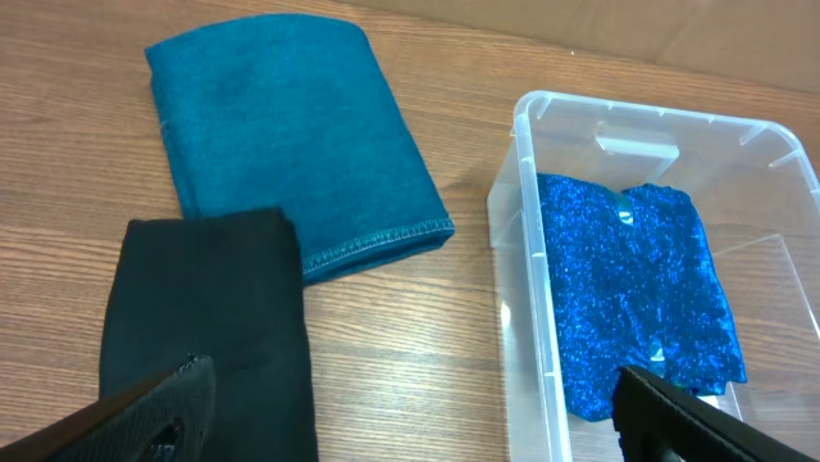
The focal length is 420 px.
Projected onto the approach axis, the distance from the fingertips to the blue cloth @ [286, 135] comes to 322 mm.
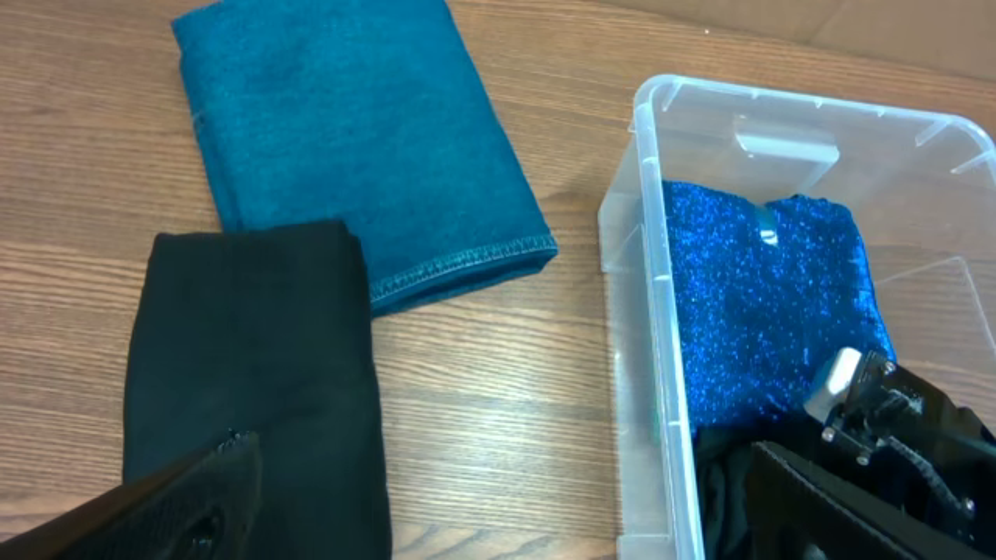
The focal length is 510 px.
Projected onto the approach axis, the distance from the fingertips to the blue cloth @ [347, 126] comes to 325 mm.
